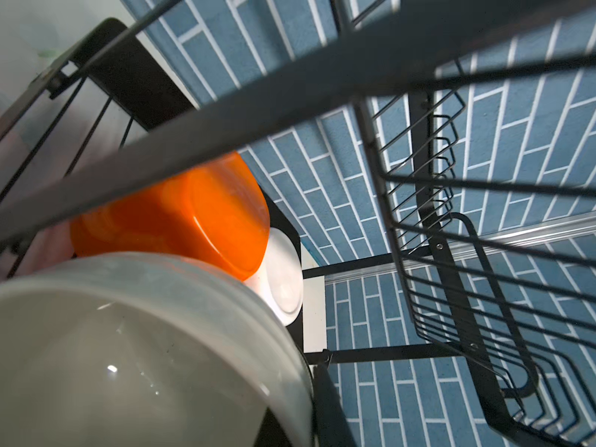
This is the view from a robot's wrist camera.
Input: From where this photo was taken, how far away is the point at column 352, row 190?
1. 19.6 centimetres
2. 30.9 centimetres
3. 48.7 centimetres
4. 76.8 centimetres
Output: 3
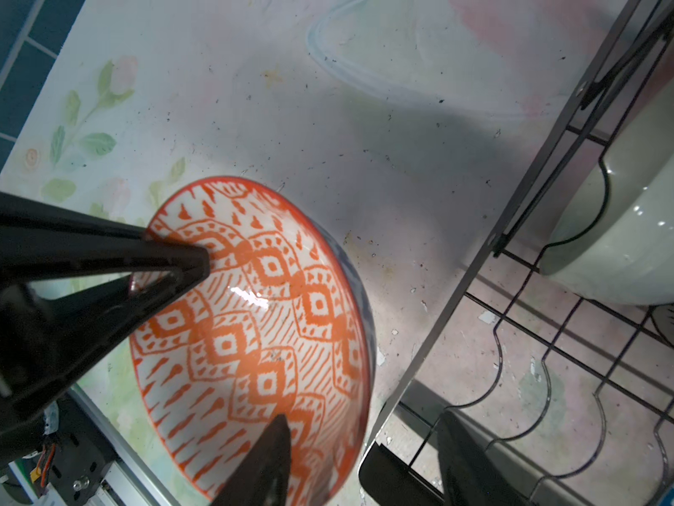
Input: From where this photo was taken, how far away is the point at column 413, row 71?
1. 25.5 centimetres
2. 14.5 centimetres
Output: 1
